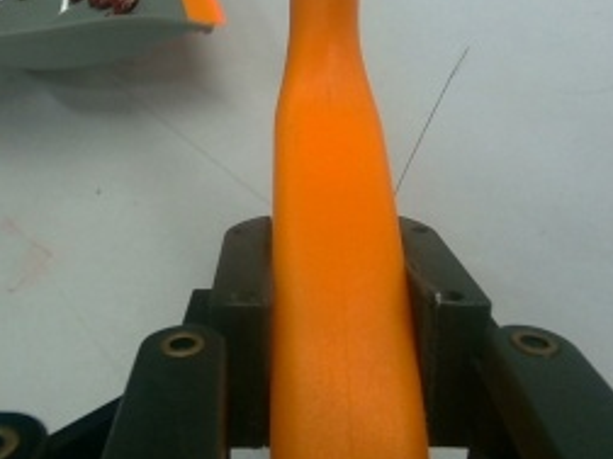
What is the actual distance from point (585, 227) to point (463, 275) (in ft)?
0.485

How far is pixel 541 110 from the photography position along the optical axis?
0.812 feet

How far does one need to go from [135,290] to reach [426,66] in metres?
0.182

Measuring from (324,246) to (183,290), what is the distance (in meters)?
0.135

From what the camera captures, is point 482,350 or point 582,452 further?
point 482,350

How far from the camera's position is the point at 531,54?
0.272 m

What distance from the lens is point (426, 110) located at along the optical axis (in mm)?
256

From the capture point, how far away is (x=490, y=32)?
0.941 feet

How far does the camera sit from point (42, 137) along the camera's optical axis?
11.16 inches

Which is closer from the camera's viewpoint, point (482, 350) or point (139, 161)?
point (482, 350)

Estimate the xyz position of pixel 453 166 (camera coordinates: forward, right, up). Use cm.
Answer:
(23.3, 6.3, 2.7)

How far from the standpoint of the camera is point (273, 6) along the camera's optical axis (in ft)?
1.082

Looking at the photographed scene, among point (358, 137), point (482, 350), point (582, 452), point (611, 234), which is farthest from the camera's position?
point (611, 234)

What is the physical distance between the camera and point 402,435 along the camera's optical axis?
7.3cm

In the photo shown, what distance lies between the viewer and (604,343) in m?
0.180

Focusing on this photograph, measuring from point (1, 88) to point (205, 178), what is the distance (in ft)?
0.557

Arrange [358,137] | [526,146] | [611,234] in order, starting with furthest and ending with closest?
[526,146], [611,234], [358,137]

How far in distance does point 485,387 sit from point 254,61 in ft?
0.847

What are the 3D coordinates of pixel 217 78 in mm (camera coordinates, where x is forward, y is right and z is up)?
(293, -50, 84)

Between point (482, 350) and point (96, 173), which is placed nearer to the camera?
point (482, 350)

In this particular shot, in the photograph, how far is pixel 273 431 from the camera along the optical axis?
75 millimetres

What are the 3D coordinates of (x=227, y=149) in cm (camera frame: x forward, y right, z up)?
(25.8, -3.9, 3.9)

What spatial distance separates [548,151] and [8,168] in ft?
0.868
